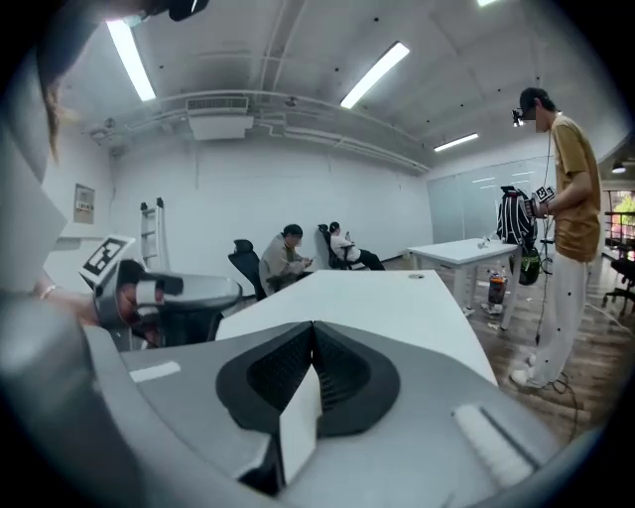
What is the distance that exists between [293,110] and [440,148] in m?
3.524

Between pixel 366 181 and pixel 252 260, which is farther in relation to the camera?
pixel 366 181

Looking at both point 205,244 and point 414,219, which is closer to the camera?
point 205,244

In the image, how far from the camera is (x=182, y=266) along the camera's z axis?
1.881 meters

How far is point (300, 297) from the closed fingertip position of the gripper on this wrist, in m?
0.428

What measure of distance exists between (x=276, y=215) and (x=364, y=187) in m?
2.169

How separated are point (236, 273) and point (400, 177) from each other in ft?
15.918

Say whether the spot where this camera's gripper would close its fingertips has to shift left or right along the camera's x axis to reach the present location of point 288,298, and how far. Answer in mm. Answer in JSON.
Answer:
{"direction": "left", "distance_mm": 86}

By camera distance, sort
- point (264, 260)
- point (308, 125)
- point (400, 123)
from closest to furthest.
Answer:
point (264, 260) → point (308, 125) → point (400, 123)

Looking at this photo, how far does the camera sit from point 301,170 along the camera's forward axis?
8.615 feet

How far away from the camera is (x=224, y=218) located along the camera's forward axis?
215.0 cm

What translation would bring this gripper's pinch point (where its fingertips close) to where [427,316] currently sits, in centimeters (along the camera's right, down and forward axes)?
(26.8, 10.6, 17.4)

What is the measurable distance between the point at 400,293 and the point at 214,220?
100.07 inches

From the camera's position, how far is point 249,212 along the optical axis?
230.4cm

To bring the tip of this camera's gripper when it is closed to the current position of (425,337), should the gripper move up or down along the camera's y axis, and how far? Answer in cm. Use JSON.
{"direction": "down", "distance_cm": 11.8}

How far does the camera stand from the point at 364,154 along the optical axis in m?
3.271

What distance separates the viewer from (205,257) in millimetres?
2049

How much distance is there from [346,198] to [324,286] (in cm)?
280.3

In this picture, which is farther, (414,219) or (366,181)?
(414,219)

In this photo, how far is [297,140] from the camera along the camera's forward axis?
256.0 cm

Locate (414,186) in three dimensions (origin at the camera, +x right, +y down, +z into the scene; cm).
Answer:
(328.9, -202.9, 419.5)

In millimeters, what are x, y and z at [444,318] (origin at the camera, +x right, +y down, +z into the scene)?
(286, 157, 247)

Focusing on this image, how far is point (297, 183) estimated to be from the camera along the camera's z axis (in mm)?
2608

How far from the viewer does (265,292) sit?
1410 millimetres

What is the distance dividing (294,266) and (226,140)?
2.515m

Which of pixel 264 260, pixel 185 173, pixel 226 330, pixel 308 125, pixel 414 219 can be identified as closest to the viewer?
pixel 226 330

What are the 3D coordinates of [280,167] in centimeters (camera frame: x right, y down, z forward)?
(-61.0, -144.3, 246.4)
